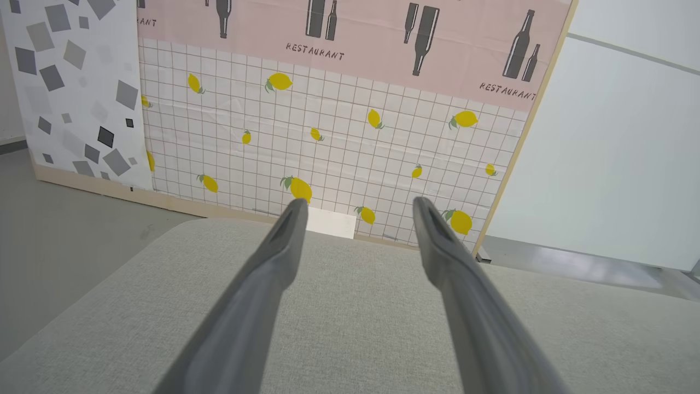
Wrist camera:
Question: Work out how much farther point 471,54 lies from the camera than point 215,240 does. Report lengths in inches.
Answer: about 13.4 inches

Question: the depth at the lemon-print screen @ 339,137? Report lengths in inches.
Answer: about 33.9 inches

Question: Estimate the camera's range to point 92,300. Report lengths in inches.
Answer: about 11.0 inches

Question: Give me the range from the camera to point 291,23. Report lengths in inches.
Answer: about 29.5 inches

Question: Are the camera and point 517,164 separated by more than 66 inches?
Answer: no

